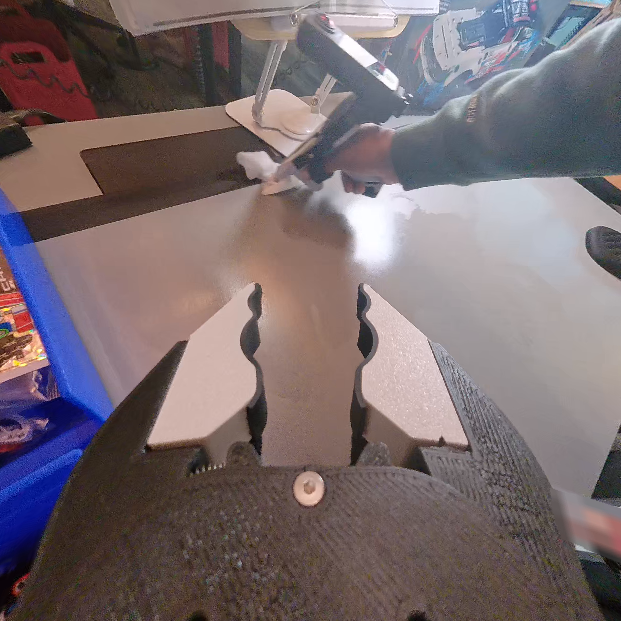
Prompt: Can you measure the point at (53,418) to the point at (31,157)?
[a] 0.738 m [b] 0.339 m
Response: [b] 0.339 m

Prompt: Can you measure the point at (385,362) to the point at (87,47)?
[a] 5.541 m [b] 1.265 m [c] 2.647 m [d] 0.604 m
Response: [c] 2.647 m

Prompt: Can you measure the point at (551,67) to the point at (392,169)?
[a] 0.683 m [b] 1.489 m [c] 0.144 m [d] 0.313 m
Response: [c] 0.144 m

